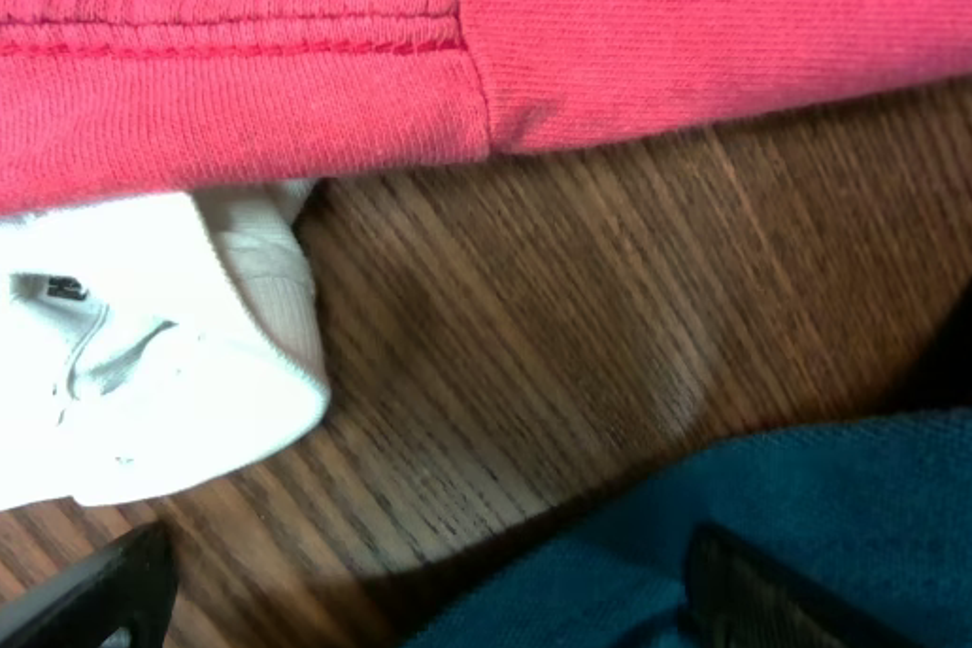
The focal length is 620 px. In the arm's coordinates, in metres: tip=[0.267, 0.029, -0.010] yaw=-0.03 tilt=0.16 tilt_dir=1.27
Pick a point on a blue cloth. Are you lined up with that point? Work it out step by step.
Blue cloth: at (886, 503)
Going straight down, the gripper lands at: (428, 542)
Error right in the picture ≈ 0.066 m
Error up in the picture ≈ 0.012 m
Picture right, in the arm's axes = (cos(yaw), sin(yaw)) = (cos(-0.03), sin(-0.03)) = (1.000, -0.030)
Picture up, in the arm's axes = (-sin(yaw), cos(yaw)) = (0.030, 1.000)
Move = error right * picture right + error up * picture up = 0.066 * (1.000, -0.030) + 0.012 * (0.030, 1.000) = (0.066, 0.010) m
Goal = tip + move = (0.267, 0.029) + (0.066, 0.010) = (0.333, 0.039) m
Length of the move = sqrt(0.066^2 + 0.010^2) = 0.067 m
Lined up (within 0.02 m)? 0.067 >= 0.02, so no
